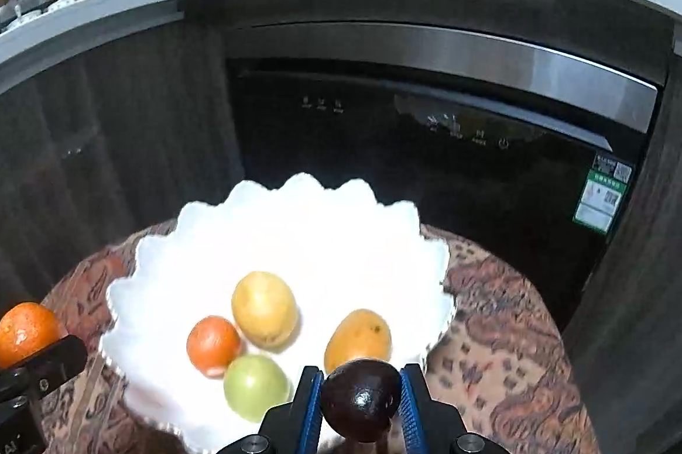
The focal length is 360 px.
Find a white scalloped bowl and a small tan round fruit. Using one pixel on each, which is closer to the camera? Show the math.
White scalloped bowl: pixel (346, 251), depth ≈ 34.7 cm
Small tan round fruit: pixel (265, 312), depth ≈ 26.5 cm
Comparison: 26.5 < 34.7
Closer to the camera: small tan round fruit
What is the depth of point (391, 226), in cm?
32.8
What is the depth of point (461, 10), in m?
0.276
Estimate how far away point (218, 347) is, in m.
0.253
